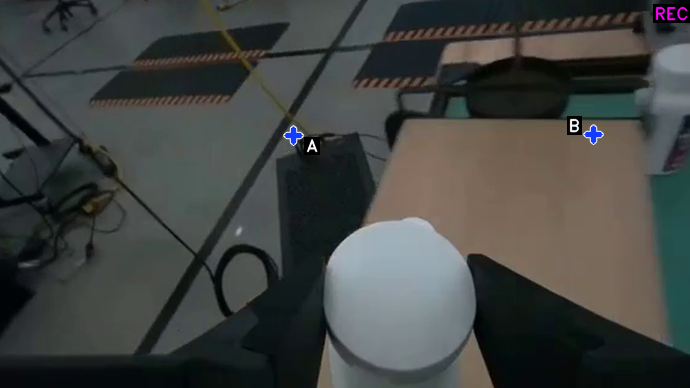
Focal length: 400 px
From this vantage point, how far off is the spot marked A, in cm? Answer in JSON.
{"value_cm": 222}
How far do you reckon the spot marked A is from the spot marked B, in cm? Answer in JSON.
{"value_cm": 199}
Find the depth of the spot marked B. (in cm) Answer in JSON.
{"value_cm": 31}
